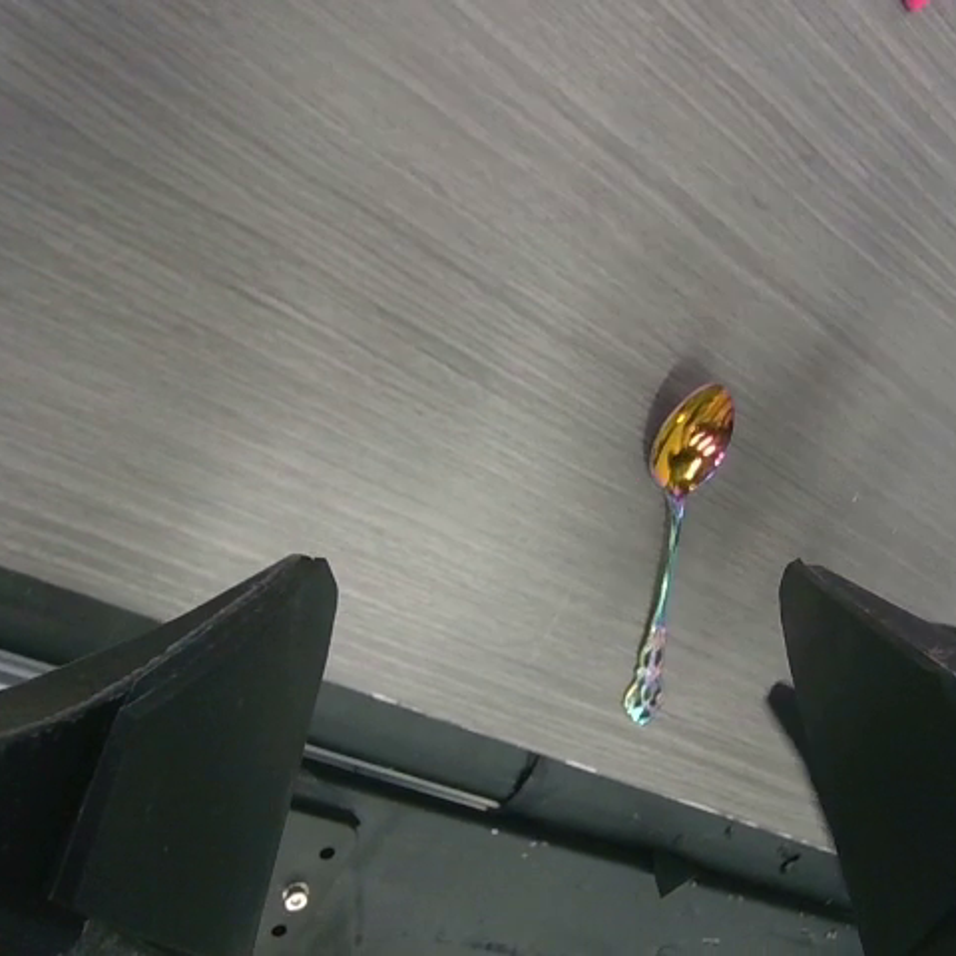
> Tell me which way, left or right, the TCP should go for the utensil at (688, 449).
right
> Please estimate how far the utensil at (688, 449) lies ahead of the gripper tips along its pointing axis. Round it. Say it as you would aloud.
thirteen centimetres
